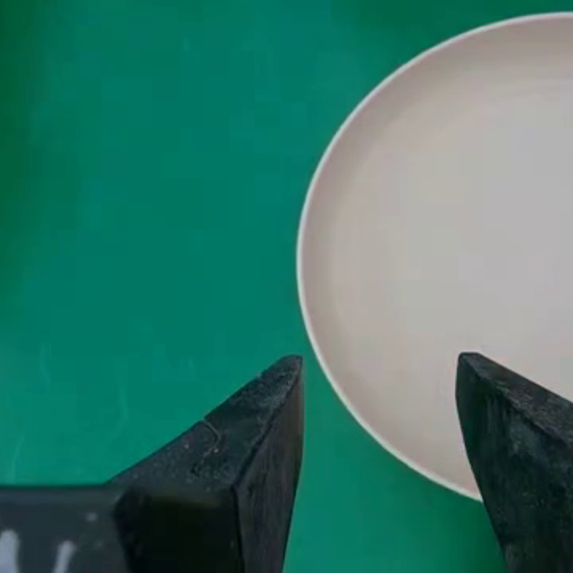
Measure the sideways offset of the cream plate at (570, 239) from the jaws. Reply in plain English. 8.8 cm right to line up with the cream plate at (570, 239).
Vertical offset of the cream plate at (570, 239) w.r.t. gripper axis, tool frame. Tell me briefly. It's 0.2 cm up.
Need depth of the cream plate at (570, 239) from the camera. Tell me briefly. 21.6 cm, roughly.
